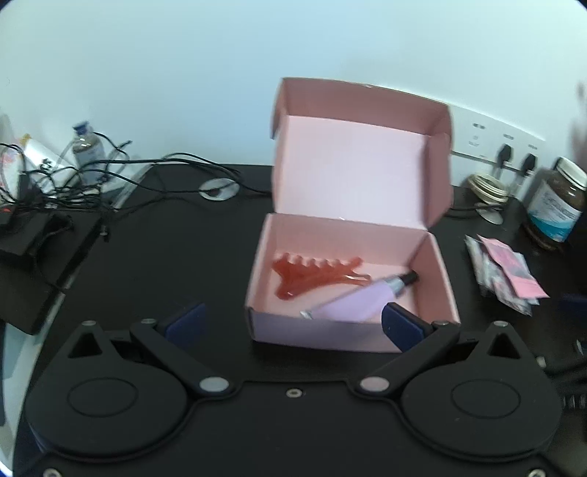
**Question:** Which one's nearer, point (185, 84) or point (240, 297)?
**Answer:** Point (240, 297)

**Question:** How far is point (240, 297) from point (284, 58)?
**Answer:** 0.36 m

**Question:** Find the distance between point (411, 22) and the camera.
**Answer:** 0.30 m

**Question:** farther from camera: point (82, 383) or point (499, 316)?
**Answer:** Point (499, 316)

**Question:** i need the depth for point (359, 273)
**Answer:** 0.30 m

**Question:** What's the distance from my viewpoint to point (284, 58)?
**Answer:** 0.37 m

